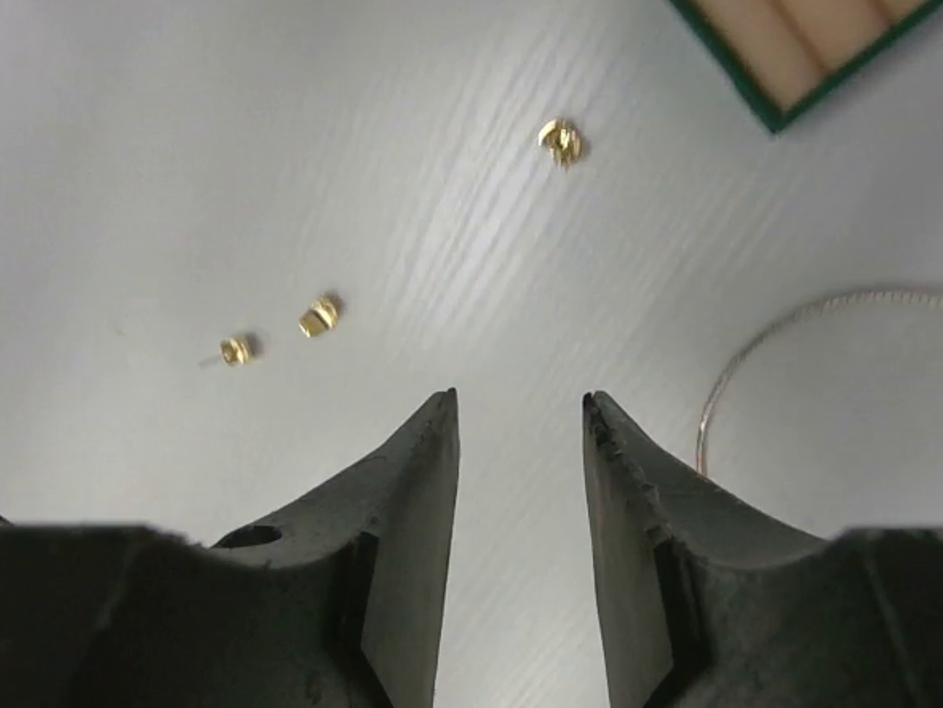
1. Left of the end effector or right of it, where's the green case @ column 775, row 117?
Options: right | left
right
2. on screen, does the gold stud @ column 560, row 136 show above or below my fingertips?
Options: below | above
above
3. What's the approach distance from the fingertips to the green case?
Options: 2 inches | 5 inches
2 inches
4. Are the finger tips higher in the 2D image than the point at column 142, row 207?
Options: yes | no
no
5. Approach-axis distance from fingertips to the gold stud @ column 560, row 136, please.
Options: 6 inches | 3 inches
3 inches
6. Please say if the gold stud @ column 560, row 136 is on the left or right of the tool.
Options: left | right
right
